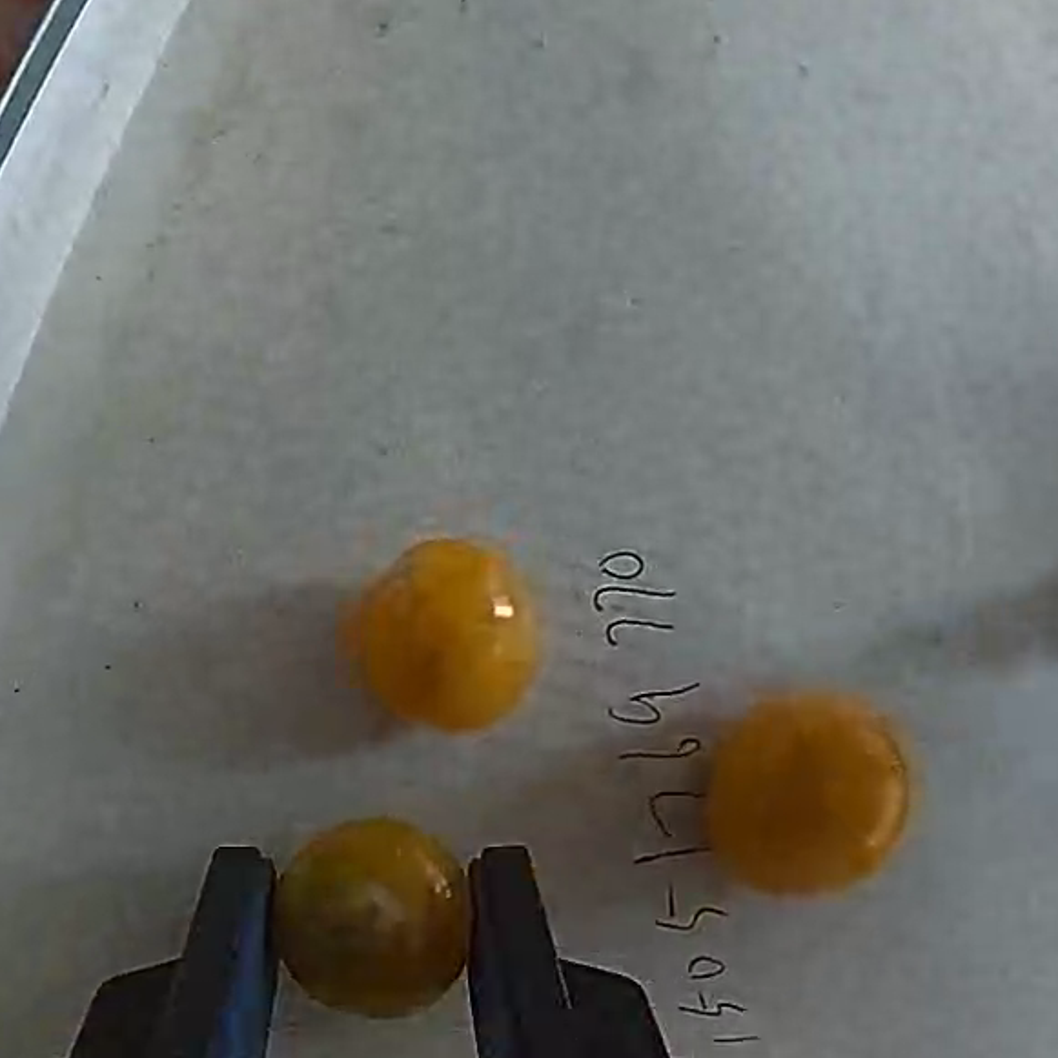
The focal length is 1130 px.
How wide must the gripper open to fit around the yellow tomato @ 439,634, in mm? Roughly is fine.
21 mm
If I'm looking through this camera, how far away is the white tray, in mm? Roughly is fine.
155 mm
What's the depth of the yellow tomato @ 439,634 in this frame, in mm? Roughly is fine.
118 mm
